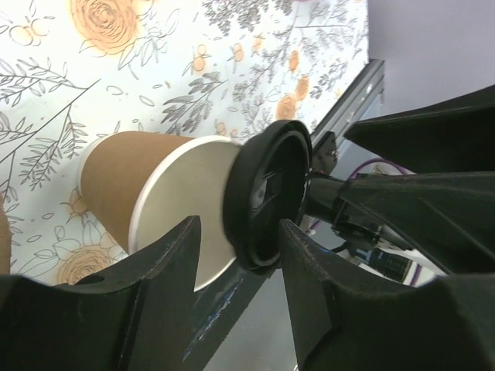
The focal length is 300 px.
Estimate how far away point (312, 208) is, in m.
0.407
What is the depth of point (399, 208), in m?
0.148
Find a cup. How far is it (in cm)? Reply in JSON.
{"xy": [143, 181], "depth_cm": 13.2}
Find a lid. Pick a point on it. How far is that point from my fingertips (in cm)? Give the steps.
Where the fingertips would meet: at (238, 225), depth ~ 14.9 cm
Lid: at (282, 185), depth ~ 20.2 cm
Forward = object depth - fingertip depth = 20.2 - 14.9 = 5.3 cm
Right of the fingertips ~ 2.9 cm
Down from the fingertips ~ -2.0 cm
Straight-line distance = sqrt(forward**2 + right**2 + down**2) = sqrt(5.3**2 + 2.9**2 + (-2.0)**2) = 6.4 cm
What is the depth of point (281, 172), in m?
0.196
